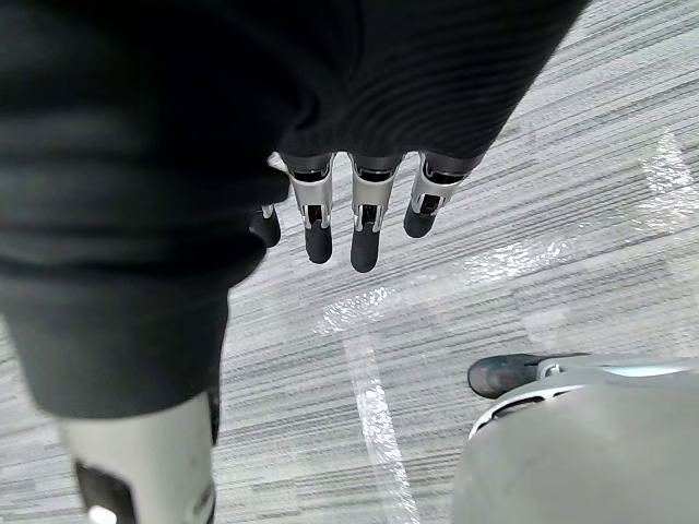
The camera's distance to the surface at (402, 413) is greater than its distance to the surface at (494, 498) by 37.8 cm.
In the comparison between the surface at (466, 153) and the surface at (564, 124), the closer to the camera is the surface at (466, 153).
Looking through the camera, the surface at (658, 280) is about 44.2 cm away.
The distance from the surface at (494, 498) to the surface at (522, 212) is 45.1 cm.
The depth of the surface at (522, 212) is 49.9 cm.
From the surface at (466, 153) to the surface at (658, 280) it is 53.0 cm.
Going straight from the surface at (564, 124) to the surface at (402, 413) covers 51.0 cm.
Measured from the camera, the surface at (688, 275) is 43.1 cm away.
